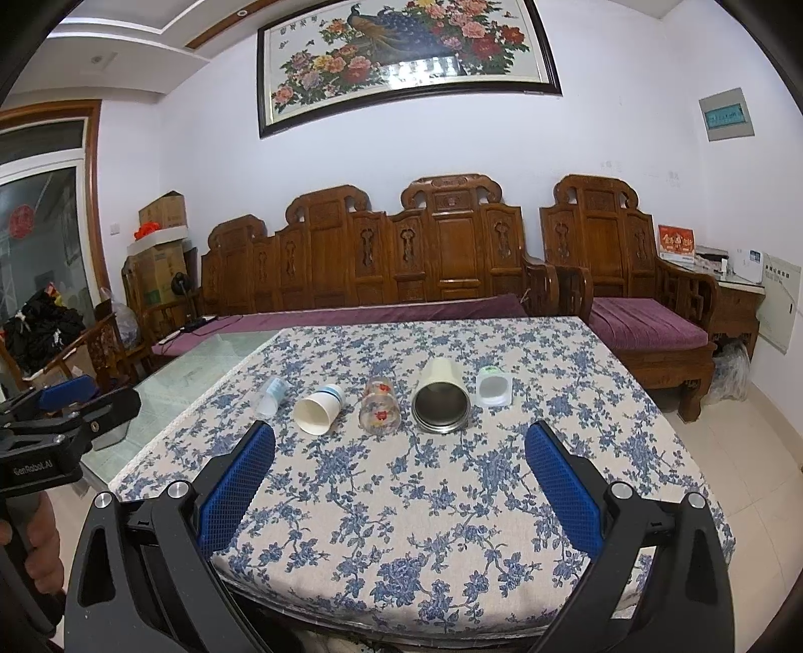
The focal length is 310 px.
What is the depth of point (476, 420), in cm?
48.6
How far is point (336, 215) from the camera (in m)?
1.62
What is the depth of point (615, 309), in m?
1.11
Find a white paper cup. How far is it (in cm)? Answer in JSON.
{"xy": [316, 411], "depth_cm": 48.8}
